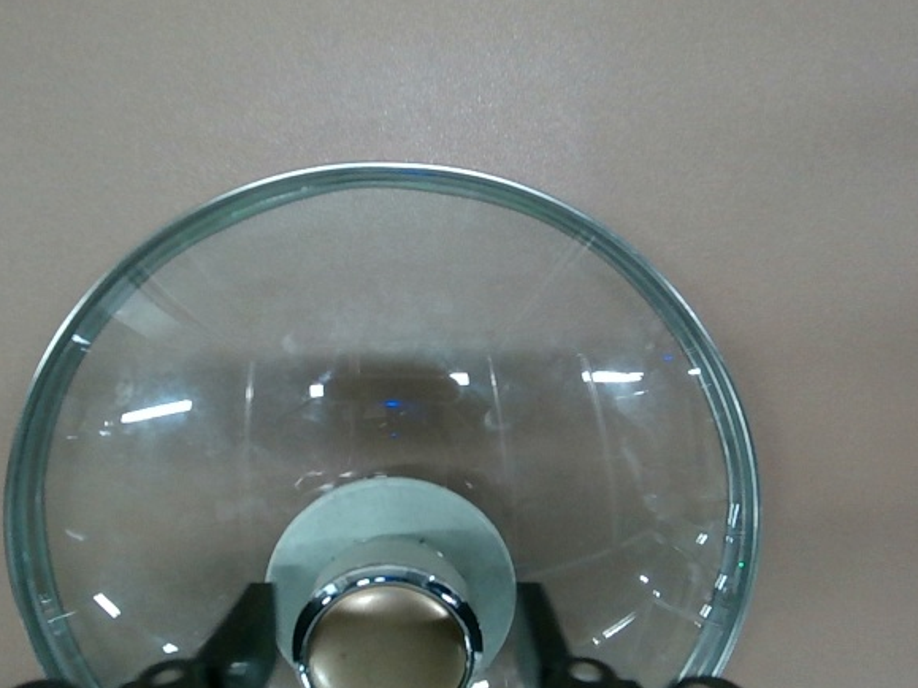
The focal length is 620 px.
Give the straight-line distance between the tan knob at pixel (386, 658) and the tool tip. 23 mm from the fingertips.
